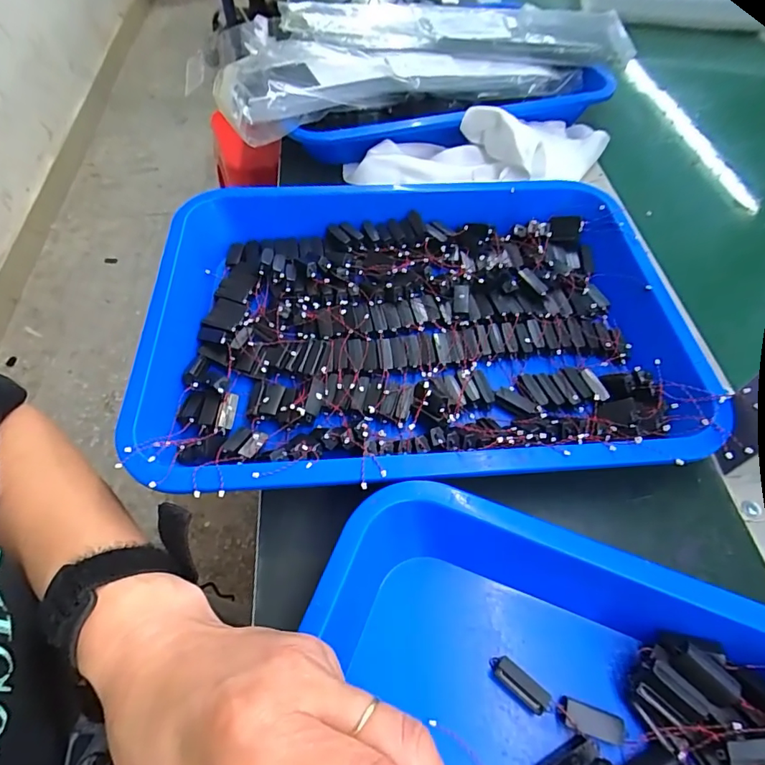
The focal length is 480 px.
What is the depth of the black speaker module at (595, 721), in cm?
23.3
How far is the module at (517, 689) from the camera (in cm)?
24.2
